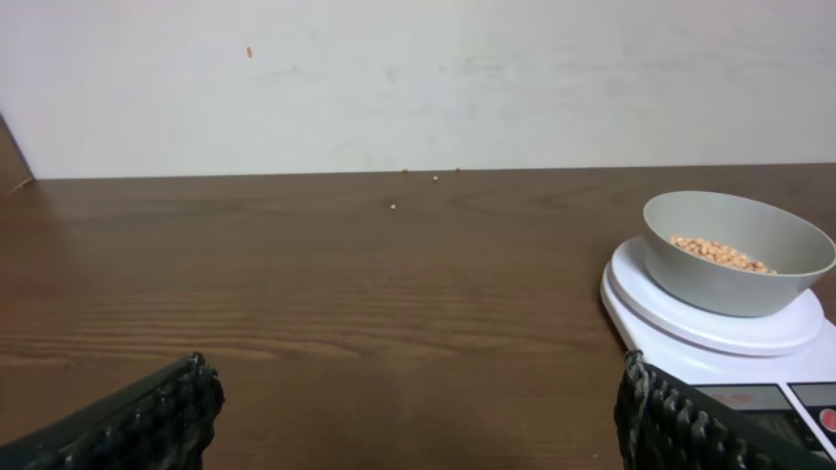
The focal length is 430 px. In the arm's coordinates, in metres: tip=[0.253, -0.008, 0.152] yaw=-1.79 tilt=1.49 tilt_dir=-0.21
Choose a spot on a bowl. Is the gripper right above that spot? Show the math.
Bowl: at (738, 251)
Spot straight below the gripper: below the picture
Offset right in the picture ≈ 0.258 m
Offset up in the picture ≈ 0.227 m
Picture right, in the arm's axes = (cos(yaw), sin(yaw)) = (cos(-1.79), sin(-1.79)) = (-0.217, -0.976)
Picture up, in the arm's axes = (-sin(yaw), cos(yaw)) = (0.976, -0.217)
Move = offset right × picture right + offset up × picture up = 0.258 × (-0.217, -0.976) + 0.227 × (0.976, -0.217) = (0.166, -0.301) m
Goal = tip + move = (0.253, -0.008) + (0.166, -0.301) = (0.419, -0.309) m
Length of the move = √(0.166² + (-0.301)²) = 0.344 m
Lined up (within 0.02 m)? 0.344 ≥ 0.02, so no
